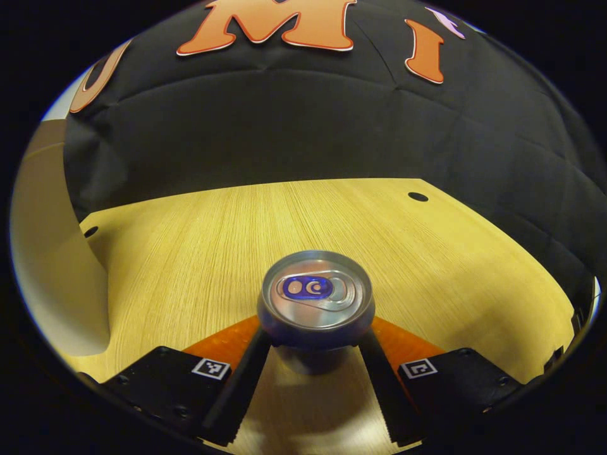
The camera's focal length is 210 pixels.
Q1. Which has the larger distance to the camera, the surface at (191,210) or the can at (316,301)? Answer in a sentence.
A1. The surface at (191,210) is deeper.

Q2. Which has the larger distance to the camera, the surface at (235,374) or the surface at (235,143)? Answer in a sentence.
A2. The surface at (235,143) is deeper.

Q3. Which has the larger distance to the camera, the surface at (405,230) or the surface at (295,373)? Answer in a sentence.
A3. The surface at (405,230) is deeper.

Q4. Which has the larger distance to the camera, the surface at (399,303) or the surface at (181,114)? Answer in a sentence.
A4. The surface at (181,114) is deeper.

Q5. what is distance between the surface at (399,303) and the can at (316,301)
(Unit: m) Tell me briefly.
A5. Around 0.169m, point to point.

